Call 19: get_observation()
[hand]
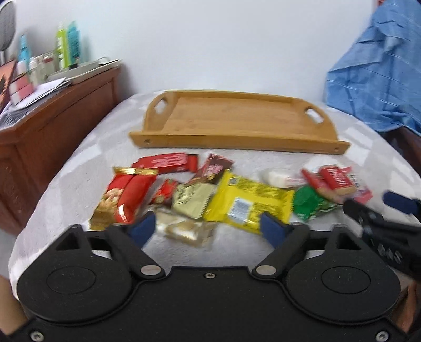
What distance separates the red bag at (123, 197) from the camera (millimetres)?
approx. 189 millimetres
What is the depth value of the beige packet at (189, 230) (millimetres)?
approx. 185 millimetres
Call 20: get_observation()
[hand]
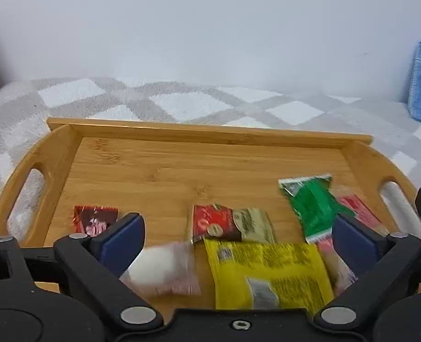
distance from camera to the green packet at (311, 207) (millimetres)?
approx. 281 millimetres
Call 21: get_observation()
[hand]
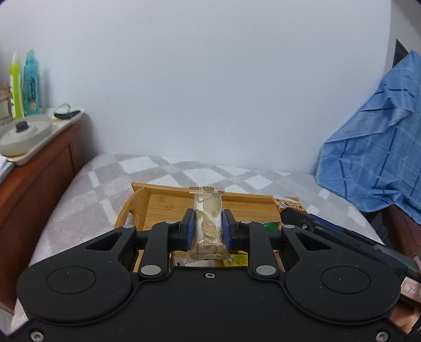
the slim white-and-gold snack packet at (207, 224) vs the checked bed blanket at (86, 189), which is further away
the checked bed blanket
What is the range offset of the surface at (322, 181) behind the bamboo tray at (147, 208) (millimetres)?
approx. 260 millimetres
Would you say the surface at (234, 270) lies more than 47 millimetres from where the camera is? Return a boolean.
true
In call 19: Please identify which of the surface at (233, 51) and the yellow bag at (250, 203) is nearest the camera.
the yellow bag at (250, 203)
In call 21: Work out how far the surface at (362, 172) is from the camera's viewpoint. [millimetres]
approx. 603 millimetres
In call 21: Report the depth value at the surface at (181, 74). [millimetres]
approx. 486 millimetres
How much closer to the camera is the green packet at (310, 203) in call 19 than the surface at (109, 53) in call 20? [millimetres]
333 millimetres
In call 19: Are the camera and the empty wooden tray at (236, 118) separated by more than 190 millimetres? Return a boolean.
true
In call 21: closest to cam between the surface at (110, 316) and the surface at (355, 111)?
the surface at (110, 316)
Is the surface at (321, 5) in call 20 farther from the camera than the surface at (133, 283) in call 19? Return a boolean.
true
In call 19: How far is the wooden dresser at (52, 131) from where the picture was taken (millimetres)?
approx. 305 millimetres
